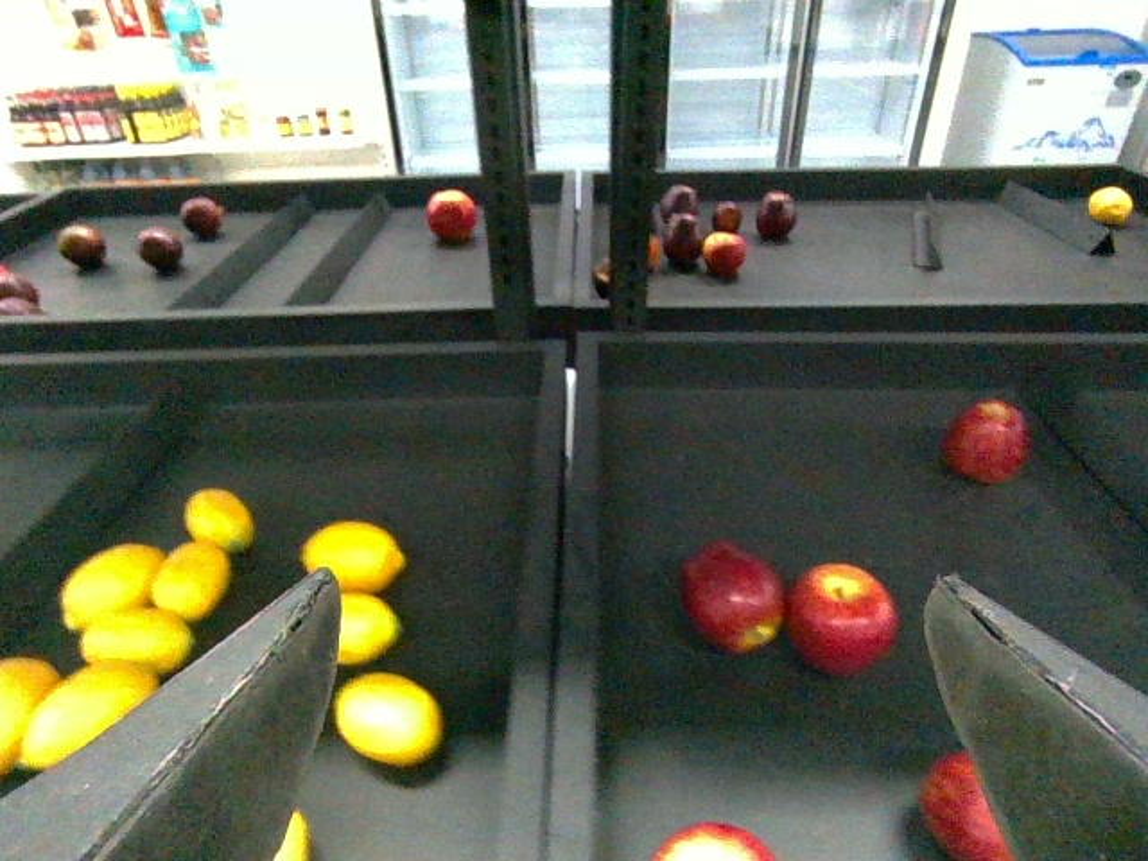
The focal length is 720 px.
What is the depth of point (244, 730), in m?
0.07
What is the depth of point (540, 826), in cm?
40.1
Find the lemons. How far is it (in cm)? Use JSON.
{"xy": [354, 555], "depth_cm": 61.6}
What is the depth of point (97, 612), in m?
0.60
